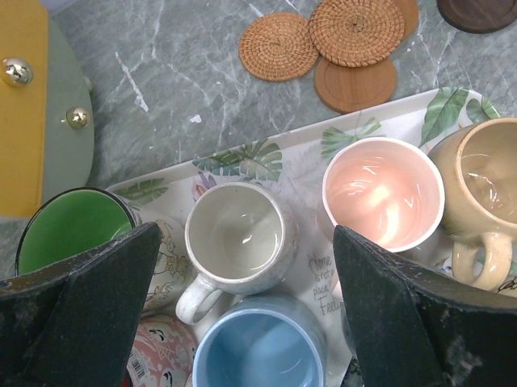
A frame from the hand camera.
With 12 o'clock as straight ahead, which is closer to the direction of the tan cup near (474, 160) for a viewer in front of the camera looking back at it: 9 o'clock or 3 o'clock? Return JSON. -> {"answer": "9 o'clock"}
If this image were displayed normally, would the tan cup near (474, 160) show up on the left or right half? Return JSON. -> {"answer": "right"}
